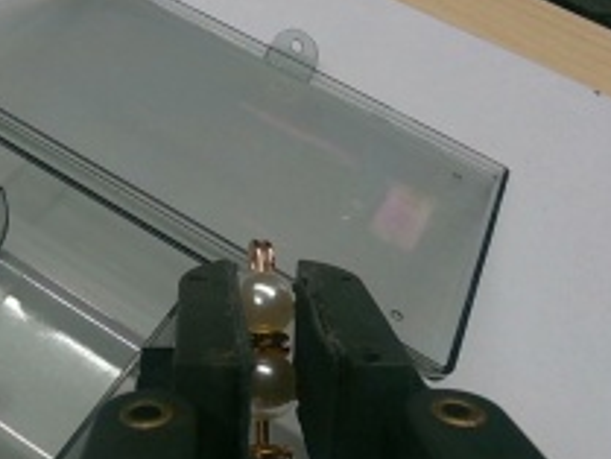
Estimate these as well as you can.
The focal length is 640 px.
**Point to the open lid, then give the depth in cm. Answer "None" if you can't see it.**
column 176, row 115, 22.9 centimetres

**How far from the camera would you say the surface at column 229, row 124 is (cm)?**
23.2 centimetres

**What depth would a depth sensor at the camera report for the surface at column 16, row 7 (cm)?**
24.3 centimetres

